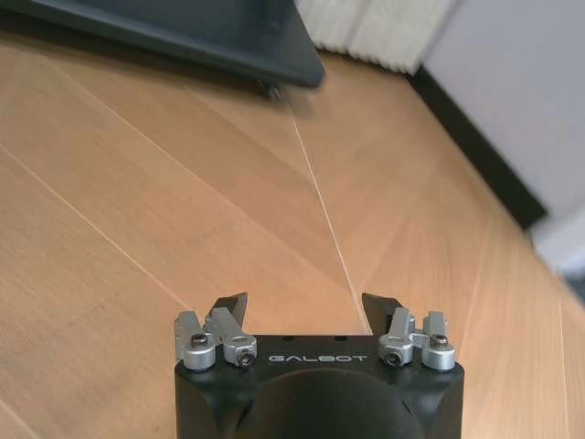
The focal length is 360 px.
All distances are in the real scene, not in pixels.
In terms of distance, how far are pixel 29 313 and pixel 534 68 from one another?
0.96m

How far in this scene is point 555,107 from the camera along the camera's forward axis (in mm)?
722

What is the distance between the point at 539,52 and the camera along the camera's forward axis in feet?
2.46

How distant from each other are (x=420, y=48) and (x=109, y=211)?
3.007 feet

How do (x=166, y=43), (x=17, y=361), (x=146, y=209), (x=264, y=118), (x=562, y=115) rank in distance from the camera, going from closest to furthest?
(x=17, y=361) → (x=146, y=209) → (x=166, y=43) → (x=264, y=118) → (x=562, y=115)

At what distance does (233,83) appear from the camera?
2.152 feet

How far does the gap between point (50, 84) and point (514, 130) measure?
87.6 cm

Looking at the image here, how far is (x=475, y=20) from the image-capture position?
0.87 meters

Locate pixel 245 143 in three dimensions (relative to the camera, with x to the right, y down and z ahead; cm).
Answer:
(-6.6, -12.4, 55.6)

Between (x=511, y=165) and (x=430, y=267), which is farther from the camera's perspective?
(x=511, y=165)

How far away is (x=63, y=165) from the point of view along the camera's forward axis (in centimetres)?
39.2

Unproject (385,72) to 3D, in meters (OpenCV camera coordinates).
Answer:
(0.280, -0.433, 1.025)

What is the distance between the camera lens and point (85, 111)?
0.46 metres

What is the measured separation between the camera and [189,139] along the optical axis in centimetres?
50.6

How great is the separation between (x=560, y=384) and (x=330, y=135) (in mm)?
522

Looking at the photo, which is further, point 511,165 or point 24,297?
point 511,165

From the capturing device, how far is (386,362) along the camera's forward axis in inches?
5.08

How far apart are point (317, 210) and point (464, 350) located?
26.5 centimetres

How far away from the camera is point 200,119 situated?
0.55 m

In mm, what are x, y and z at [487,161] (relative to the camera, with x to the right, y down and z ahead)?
(467, -143, 830)

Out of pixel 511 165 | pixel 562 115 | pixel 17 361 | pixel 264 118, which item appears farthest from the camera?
pixel 511 165

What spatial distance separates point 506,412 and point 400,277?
194 millimetres
